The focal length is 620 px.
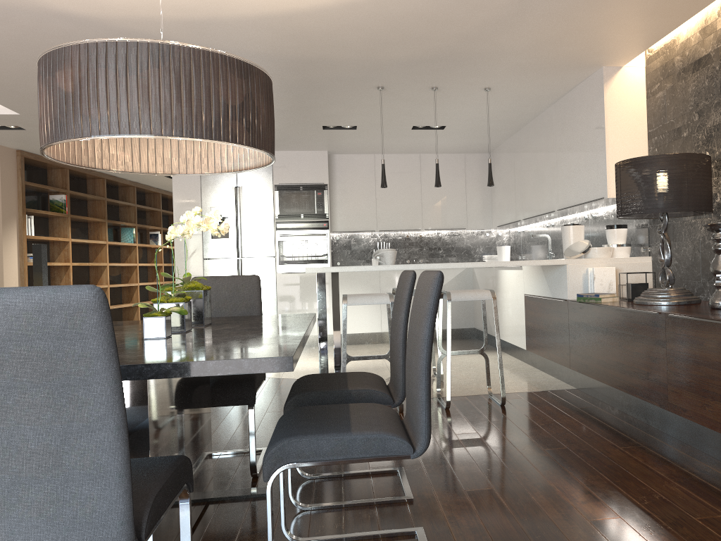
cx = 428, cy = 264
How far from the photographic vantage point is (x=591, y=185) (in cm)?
515

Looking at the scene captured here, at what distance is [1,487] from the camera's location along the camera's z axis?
1.22 metres

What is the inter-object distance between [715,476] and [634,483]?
38 centimetres

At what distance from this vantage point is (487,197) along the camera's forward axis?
27.8 ft

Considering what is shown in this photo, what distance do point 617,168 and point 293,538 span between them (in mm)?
2992

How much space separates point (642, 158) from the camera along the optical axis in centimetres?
386

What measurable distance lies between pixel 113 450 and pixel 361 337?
6767 millimetres

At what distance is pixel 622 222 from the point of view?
5316 mm

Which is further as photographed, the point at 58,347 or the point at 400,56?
the point at 400,56

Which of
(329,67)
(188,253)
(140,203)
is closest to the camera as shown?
(329,67)

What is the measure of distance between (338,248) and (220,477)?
5670 mm

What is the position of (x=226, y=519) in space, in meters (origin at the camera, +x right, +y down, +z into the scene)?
(-0.80, 1.01, 2.46)

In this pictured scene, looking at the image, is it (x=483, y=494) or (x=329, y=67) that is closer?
(x=483, y=494)

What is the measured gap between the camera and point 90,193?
29.9 ft

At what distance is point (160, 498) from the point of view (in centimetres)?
144

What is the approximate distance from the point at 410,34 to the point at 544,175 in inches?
104

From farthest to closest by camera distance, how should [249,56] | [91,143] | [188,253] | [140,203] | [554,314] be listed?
[140,203] → [188,253] → [554,314] → [249,56] → [91,143]

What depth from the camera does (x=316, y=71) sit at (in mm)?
4749

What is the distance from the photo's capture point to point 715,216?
4056 millimetres

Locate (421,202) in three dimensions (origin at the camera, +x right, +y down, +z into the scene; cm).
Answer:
(-10, -83, 833)

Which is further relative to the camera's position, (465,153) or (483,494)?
(465,153)

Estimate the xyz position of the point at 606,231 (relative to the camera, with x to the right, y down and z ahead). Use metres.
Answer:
(1.47, -0.27, 5.13)

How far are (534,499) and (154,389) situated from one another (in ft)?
5.09
